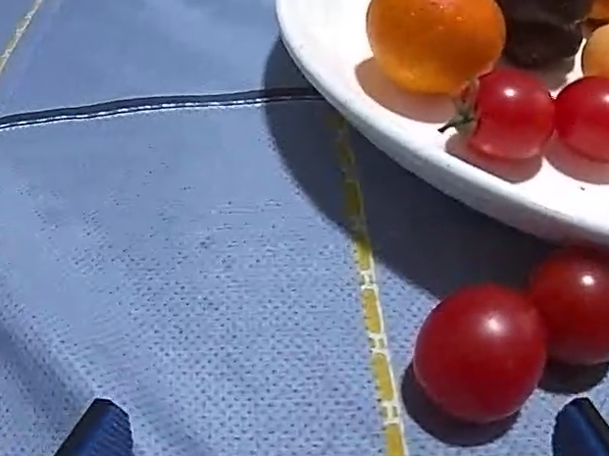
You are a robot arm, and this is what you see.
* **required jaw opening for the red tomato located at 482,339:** 1.1 in
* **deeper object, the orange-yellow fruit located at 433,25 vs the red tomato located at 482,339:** the orange-yellow fruit
